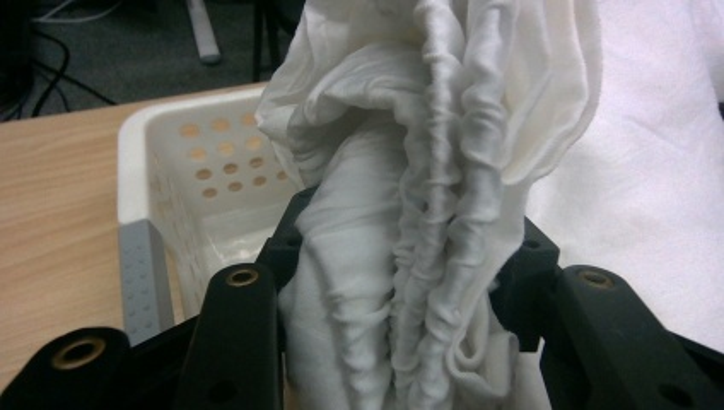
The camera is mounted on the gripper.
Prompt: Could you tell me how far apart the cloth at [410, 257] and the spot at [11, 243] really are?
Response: approximately 0.252 m

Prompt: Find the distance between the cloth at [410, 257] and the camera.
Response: approximately 0.073 m

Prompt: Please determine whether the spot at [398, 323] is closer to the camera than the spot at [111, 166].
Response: yep

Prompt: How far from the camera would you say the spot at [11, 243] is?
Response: approximately 0.211 m

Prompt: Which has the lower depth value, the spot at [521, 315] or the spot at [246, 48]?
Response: the spot at [521, 315]

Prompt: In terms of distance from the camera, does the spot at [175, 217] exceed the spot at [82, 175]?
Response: nope

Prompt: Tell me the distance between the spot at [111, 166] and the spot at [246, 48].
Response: approximately 1.353 m

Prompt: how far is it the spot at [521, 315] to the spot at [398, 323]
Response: approximately 0.028 m

